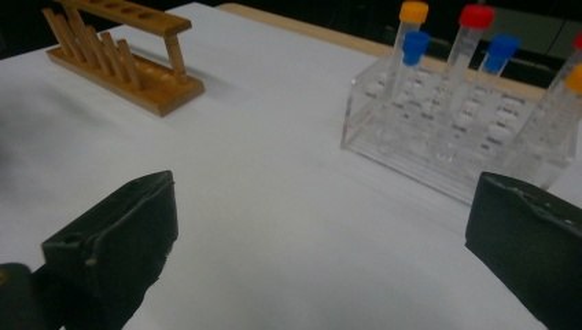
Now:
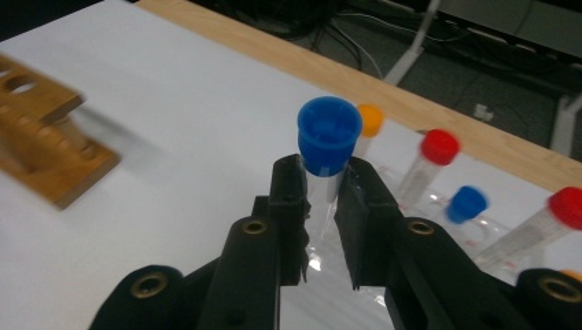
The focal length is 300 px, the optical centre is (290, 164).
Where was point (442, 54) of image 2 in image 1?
hidden
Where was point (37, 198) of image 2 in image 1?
[144, 110]
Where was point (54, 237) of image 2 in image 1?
[157, 131]
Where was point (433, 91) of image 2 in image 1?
hidden
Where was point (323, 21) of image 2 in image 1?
hidden
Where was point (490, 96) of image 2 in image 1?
hidden
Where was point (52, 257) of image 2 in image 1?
[157, 142]
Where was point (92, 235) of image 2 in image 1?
[186, 132]
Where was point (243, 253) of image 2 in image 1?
on the gripper
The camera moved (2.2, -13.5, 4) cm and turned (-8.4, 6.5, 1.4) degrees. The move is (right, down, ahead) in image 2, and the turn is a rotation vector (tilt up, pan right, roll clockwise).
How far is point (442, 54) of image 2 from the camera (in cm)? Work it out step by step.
Match in image 1: hidden, so can't triangulate
Depth: about 163.4 cm
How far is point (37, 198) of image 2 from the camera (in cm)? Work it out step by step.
Match in image 1: (144, 110)
Lens distortion: small
With the camera's turn undone = (144, 110) rotated by (8.4, -6.5, -1.4) degrees = (90, 62)
Shift in y = 62 - 198 = -136 px
Pixels from centre = 62 - 164 = -102 px
Depth = (focal length * move down - pixels from centre * move ahead) / shift = (300 * (-13.5) - (-102) * 4) / (-136) = (-4050 - (-408)) / (-136) = -3642 / (-136) = 26.8 cm
